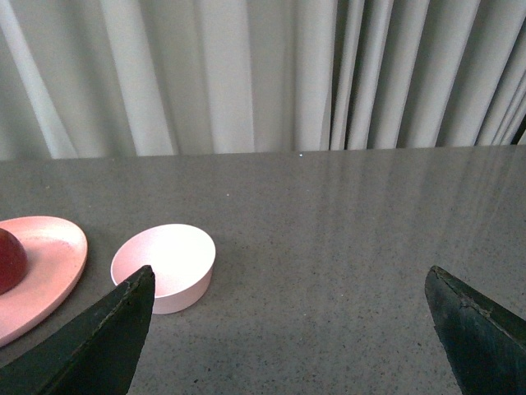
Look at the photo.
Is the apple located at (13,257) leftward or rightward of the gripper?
left

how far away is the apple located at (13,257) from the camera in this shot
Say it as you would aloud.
forty centimetres

